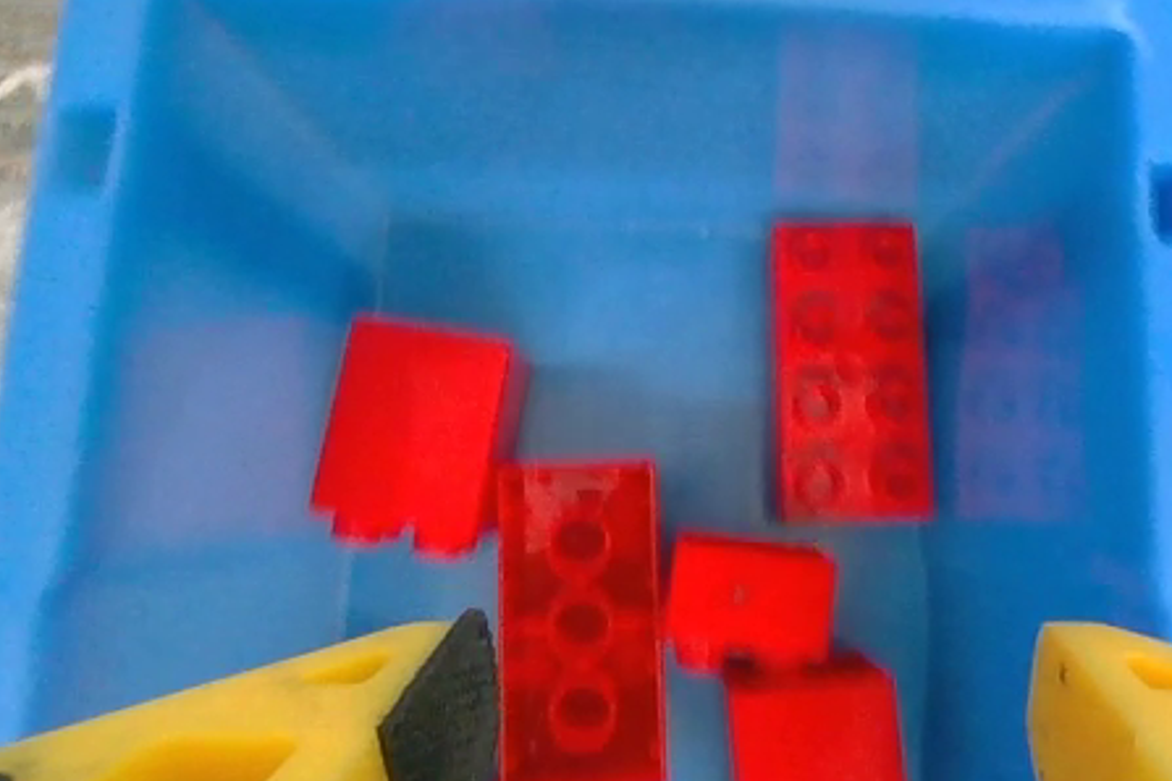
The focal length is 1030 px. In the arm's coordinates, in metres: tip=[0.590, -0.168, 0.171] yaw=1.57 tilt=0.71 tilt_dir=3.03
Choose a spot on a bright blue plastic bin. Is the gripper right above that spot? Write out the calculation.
Bright blue plastic bin: pixel (538, 132)
Going straight down, the gripper lands at: (703, 619)
Offset right in the picture ≈ -0.032 m
Offset up in the picture ≈ 0.086 m
Picture right, in the arm's axes = (cos(yaw), sin(yaw)) = (cos(1.57), sin(1.57)) = (0.001, 1.000)
Picture up, in the arm's axes = (-sin(yaw), cos(yaw)) = (-1.000, 0.001)
Move = offset right · picture right + offset up · picture up = -0.032 · (0.001, 1.000) + 0.086 · (-1.000, 0.001) = (-0.086, -0.032) m
New position = tip + move = (0.590, -0.168) + (-0.086, -0.032) = (0.504, -0.200) m
Length of the move = √((-0.086)² + (-0.032)²) = 0.092 m
Lined up (within 0.02 m)? 0.092 ≥ 0.02, so no
